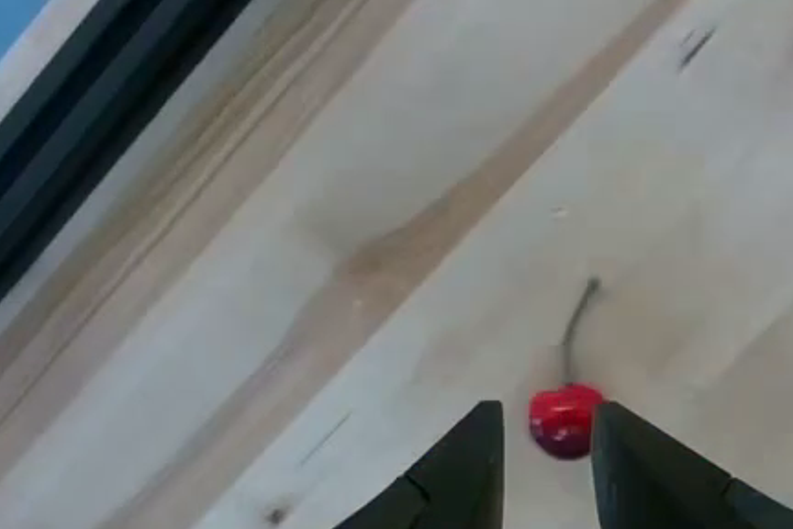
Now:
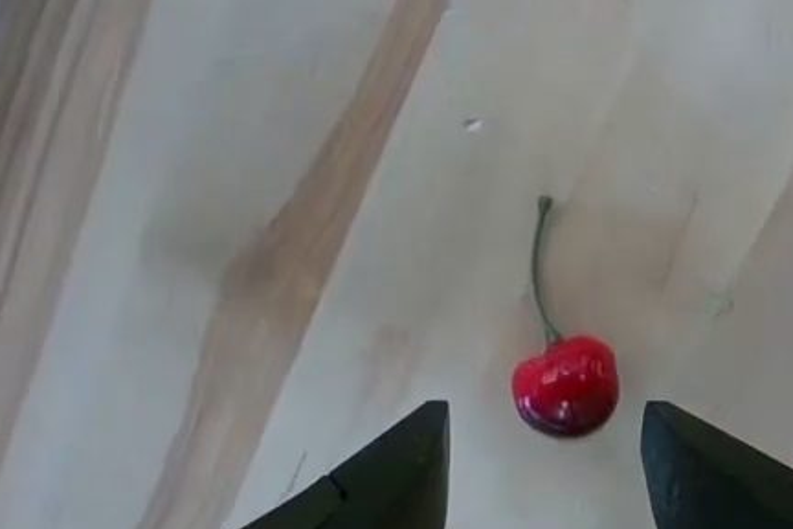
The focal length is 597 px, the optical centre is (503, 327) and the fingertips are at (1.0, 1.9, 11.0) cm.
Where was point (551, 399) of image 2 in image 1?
[555, 425]
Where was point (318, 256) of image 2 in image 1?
[415, 268]
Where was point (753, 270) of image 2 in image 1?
[725, 381]
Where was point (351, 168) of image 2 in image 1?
[460, 215]
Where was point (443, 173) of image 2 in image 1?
[525, 240]
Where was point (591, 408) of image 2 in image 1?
[583, 439]
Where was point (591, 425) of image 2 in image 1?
[579, 452]
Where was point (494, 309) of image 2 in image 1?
[531, 348]
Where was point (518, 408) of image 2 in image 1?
[530, 425]
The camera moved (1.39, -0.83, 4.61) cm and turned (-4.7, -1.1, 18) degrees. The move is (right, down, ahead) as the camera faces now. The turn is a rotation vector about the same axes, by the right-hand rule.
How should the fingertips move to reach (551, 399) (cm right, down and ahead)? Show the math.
Match in image 1: (555, 425)
Lens distortion: small
Corrected for the turn = (555, 425) rotated by (4.7, 1.1, -18) degrees = (586, 354)
Parallax in y = 354 − 399 = -45 px
Pixels from centre = 354 − 327 = 27 px
Depth = (focal length × move down − pixels from centre × move ahead) / parallax = (597 × (-0.83) − 27 × 4.61) / (-45) = (-495.51 − 124.47) / (-45) = -619.98 / (-45) = 13.8 cm
Right of the camera = (x − centre x) × depth / focal length = (551 − 503) × 13.8 / 597 = 1.1 cm
Down from the camera = (y − centre y) × depth / focal length = (399 − 327) × 13.8 / 597 = 1.7 cm
Offset = (right, down, depth) − fingertips = (1.1, 1.7, 13.8) − (1.0, 1.9, 11.0) = (0.1, -0.2, 2.8) cm
If I closed now, would that point be between the fingertips? no
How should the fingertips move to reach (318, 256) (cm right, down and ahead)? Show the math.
Match in image 1: (415, 268)
Lens distortion: small
Corrected for the turn = (415, 268) rotated by (4.7, 1.1, -18) degrees = (404, 248)
Parallax in x = 404 − 318 = 86 px
Pixels from centre = 404 − 503 = -99 px
Depth = (focal length × move right − pixels from centre × move ahead) / parallax = (597 × 1.39 − (-99) × 4.61) / 86 = (829.83 − (-456.39)) / 86 = 1286.22 / 86 = 15.0 cm
Right of the camera = (x − centre x) × depth / focal length = (318 − 503) × 15.0 / 597 = -4.6 cm
Down from the camera = (y − centre y) × depth / focal length = (256 − 327) × 15.0 / 597 = -1.8 cm
Offset = (right, down, depth) − fingertips = (-4.6, -1.8, 15.0) − (1.0, 1.9, 11.0) = (-5.6, -3.7, 4.0) cm
If I closed now, would that point be between the fingertips? no
